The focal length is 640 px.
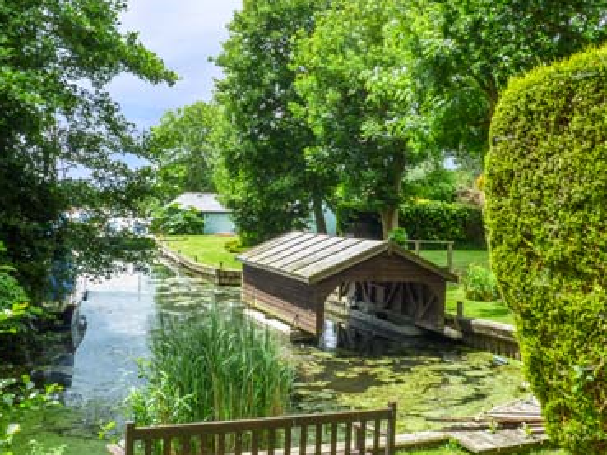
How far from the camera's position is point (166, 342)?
30.8 feet

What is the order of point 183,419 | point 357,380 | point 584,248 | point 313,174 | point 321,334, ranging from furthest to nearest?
point 313,174 > point 321,334 > point 357,380 > point 183,419 > point 584,248

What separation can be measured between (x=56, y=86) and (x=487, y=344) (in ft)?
40.0

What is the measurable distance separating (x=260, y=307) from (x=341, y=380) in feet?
28.4

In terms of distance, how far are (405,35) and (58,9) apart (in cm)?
1083

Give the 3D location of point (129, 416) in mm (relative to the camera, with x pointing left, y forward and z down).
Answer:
(3054, 11003, 3317)

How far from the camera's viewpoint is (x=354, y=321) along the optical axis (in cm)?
2193

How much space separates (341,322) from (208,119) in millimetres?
49909

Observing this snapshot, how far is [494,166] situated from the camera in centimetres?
653

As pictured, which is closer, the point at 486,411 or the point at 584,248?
the point at 584,248

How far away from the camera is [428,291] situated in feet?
65.3

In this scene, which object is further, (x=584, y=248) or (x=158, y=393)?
(x=158, y=393)

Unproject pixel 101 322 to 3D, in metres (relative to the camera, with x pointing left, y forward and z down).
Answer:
(7.09, 22.13, 3.35)

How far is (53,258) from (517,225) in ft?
35.5

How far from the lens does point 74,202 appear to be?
1429 centimetres

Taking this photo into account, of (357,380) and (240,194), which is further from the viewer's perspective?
(240,194)

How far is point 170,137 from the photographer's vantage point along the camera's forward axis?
1549 centimetres

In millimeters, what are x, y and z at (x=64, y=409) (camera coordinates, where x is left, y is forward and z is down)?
(4547, 11979, 3486)

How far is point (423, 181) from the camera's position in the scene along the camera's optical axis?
105 ft

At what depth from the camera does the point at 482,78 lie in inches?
632

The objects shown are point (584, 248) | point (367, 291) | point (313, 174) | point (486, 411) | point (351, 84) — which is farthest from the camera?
point (313, 174)

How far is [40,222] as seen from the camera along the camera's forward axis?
13.9 m

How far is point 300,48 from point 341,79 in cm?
413
